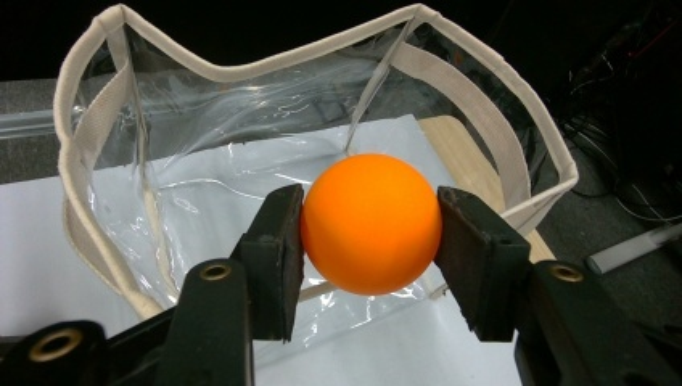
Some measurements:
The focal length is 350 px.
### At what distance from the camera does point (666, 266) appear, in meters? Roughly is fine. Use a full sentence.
The camera is separated from point (666, 266) by 1.4 m.

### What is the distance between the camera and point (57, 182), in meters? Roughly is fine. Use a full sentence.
From the viewpoint of this photo, point (57, 182) is 0.3 m away.

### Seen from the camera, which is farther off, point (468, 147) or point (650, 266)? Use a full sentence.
Given point (468, 147) and point (650, 266), the farther one from the lens is point (650, 266).

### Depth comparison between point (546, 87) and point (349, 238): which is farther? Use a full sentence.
Between point (546, 87) and point (349, 238), the one lying at greater depth is point (546, 87).

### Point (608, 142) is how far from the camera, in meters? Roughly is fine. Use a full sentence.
The depth of point (608, 142) is 1.6 m.

